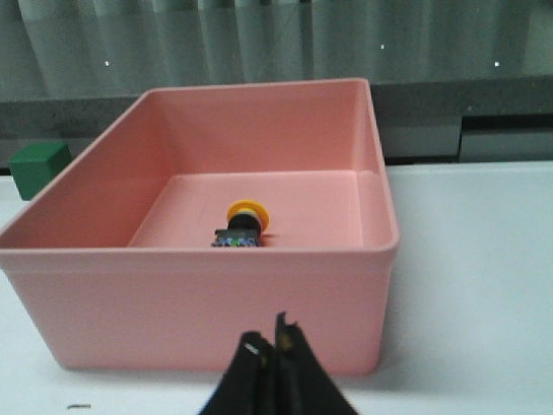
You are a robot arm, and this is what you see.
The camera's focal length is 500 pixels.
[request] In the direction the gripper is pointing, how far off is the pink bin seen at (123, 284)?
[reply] 16.7 cm.
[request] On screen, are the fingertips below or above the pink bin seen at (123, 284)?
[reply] Below.
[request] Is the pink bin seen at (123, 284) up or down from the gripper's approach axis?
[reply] Down.
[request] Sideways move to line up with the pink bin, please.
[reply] Left by 8.7 cm.
